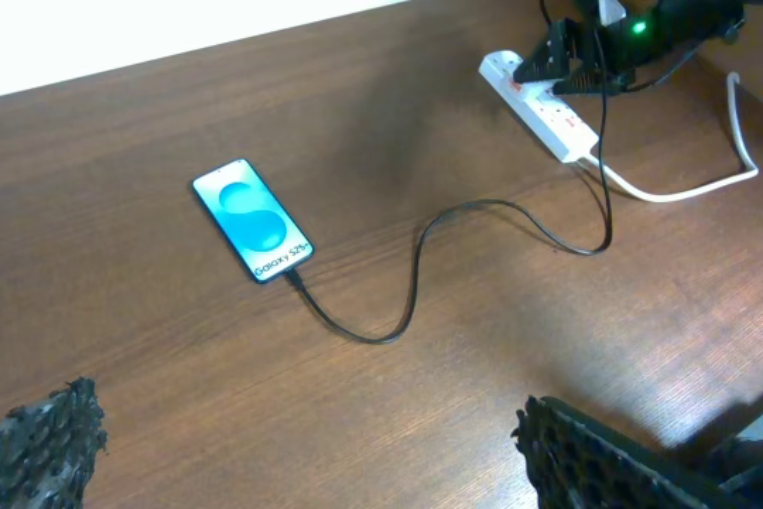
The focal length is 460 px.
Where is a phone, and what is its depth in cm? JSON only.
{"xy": [266, 238], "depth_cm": 51.7}
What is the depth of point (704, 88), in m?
0.762
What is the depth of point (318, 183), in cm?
57.2
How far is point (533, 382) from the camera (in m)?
0.478
